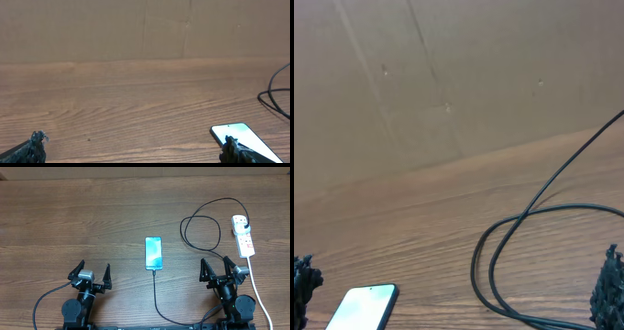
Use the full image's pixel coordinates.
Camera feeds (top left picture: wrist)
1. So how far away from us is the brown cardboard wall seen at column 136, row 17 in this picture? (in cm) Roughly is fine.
58
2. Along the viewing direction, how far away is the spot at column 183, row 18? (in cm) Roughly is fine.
61
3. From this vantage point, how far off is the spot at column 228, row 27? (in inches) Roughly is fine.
26
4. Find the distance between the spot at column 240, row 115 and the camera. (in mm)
404
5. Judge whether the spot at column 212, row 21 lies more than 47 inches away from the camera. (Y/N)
N.
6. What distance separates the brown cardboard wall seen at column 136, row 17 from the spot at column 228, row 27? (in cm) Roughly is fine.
33
